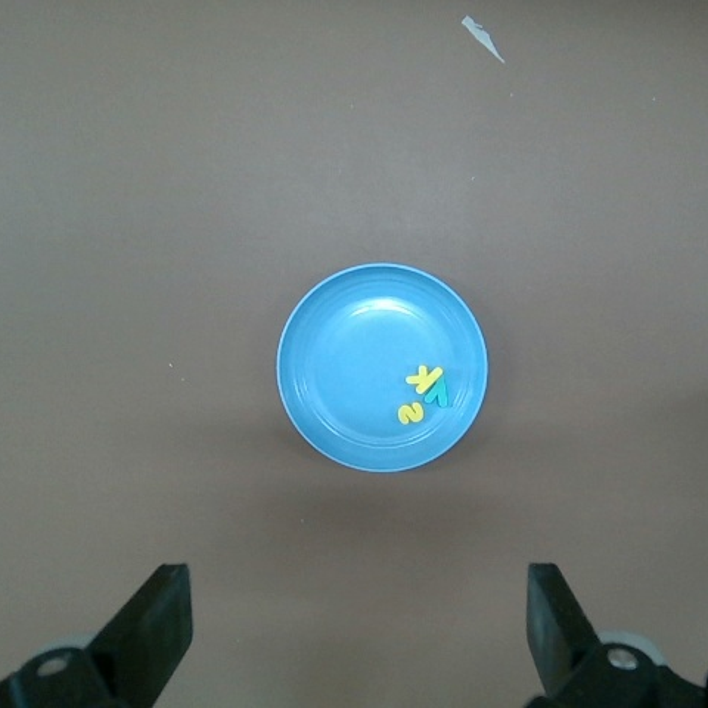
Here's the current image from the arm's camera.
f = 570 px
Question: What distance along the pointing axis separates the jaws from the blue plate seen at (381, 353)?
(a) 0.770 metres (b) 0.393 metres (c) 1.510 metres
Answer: (b)

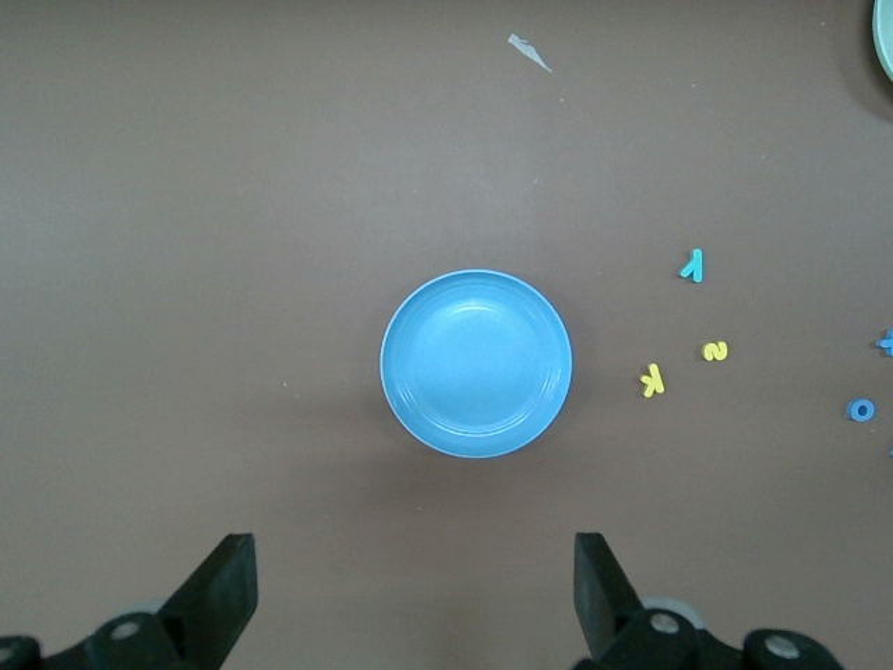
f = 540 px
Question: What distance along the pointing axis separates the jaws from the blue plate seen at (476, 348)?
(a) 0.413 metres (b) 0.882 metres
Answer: (a)

